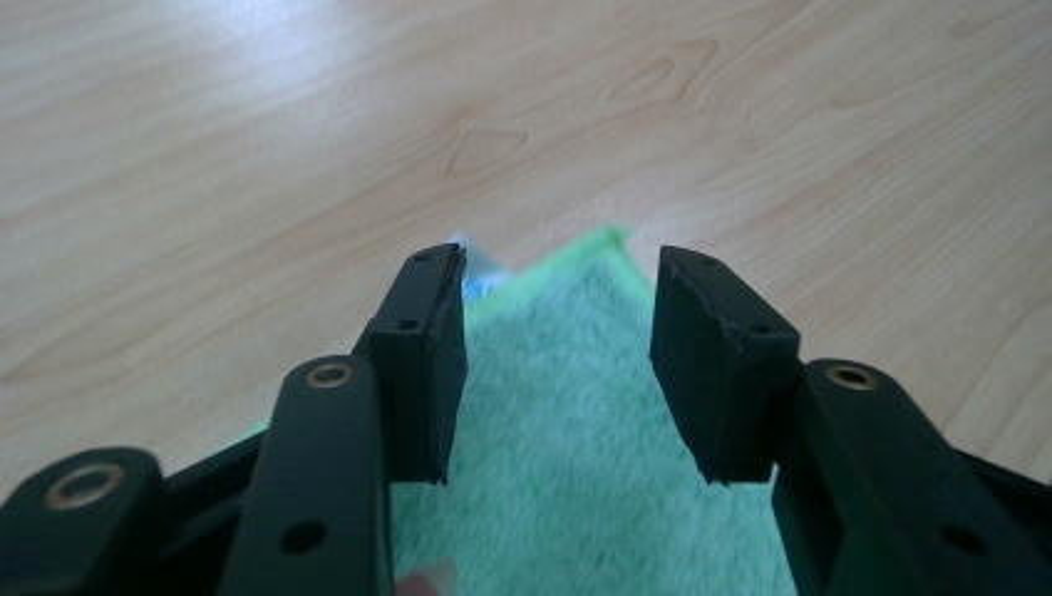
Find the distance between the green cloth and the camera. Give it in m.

0.133 m

